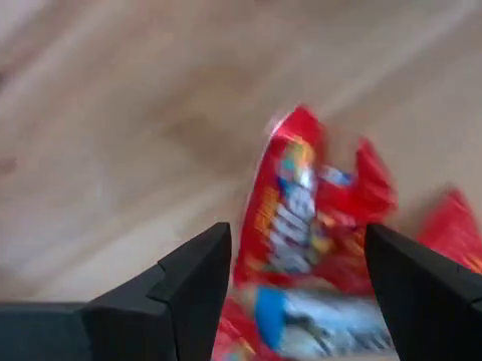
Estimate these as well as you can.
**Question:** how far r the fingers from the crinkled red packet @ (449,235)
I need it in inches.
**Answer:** Around 2.7 inches, I'd say.

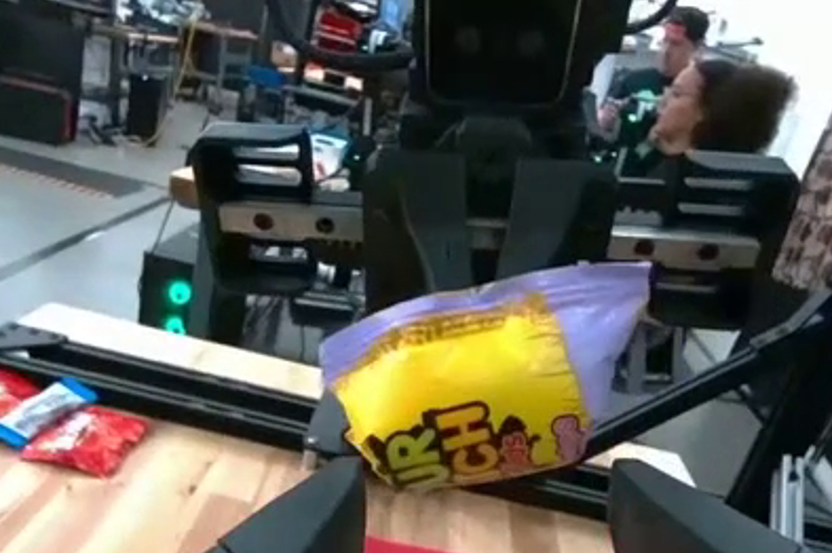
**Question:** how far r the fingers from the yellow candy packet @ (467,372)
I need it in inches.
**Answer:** Around 1.2 inches, I'd say.

